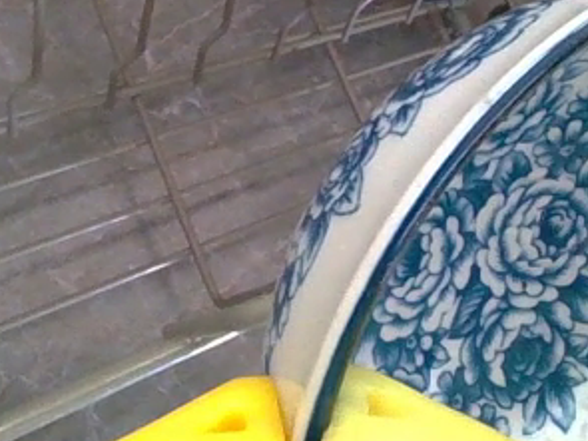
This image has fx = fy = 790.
1. Is the spot at pixel x=204, y=336 nearer to the camera than the spot at pixel x=146, y=40, or the other way round?
A) the spot at pixel x=146, y=40 B) the spot at pixel x=204, y=336
B)
2. The spot at pixel x=449, y=150 and the spot at pixel x=26, y=244: which of them is farther from the lens?
A) the spot at pixel x=26, y=244 B) the spot at pixel x=449, y=150
A)
3. does the spot at pixel x=60, y=428 sit further than 0.5 meters away from the lens
A) Yes B) No
B)
